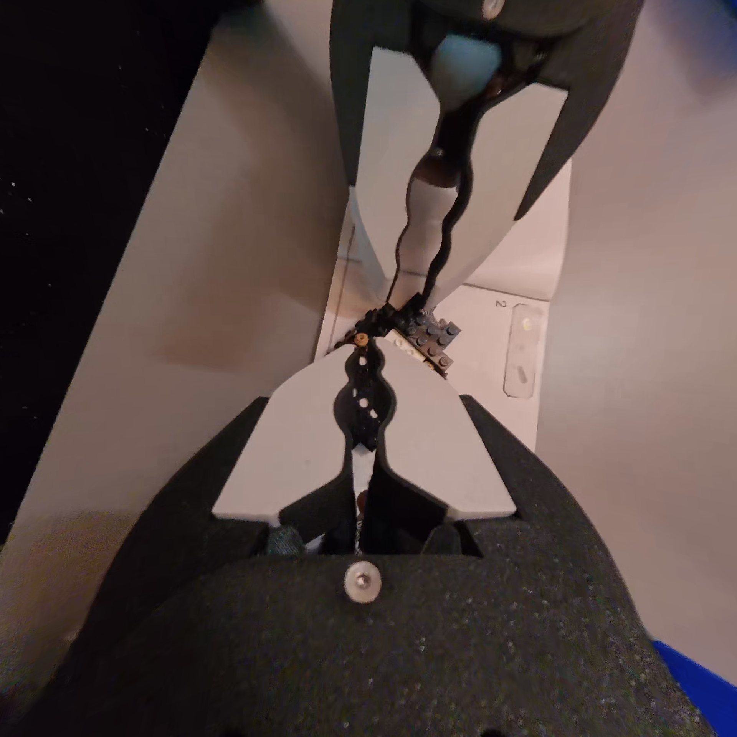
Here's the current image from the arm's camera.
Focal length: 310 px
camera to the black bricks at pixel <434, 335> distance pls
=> 170 mm
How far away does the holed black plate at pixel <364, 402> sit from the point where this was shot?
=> 164 mm
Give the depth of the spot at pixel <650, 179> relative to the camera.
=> 200 mm
